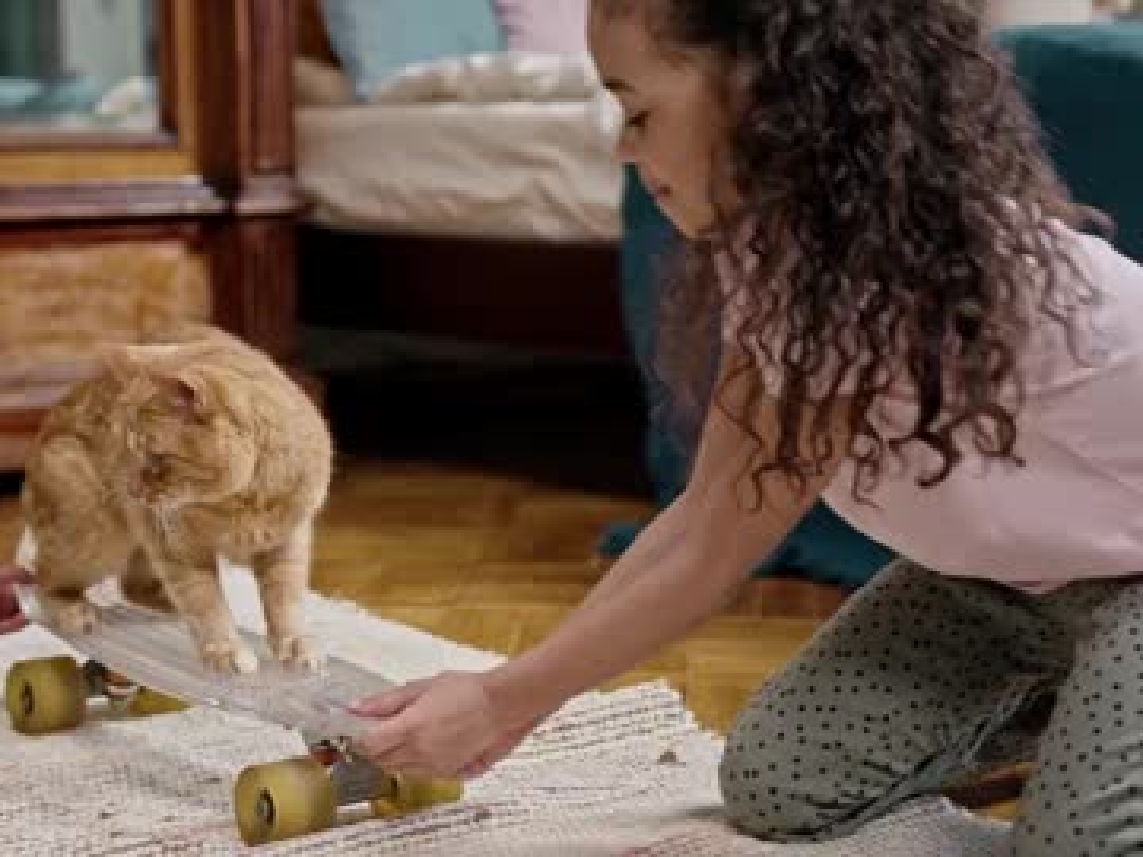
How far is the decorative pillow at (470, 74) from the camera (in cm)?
234.2
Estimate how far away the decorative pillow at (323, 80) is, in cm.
264.5
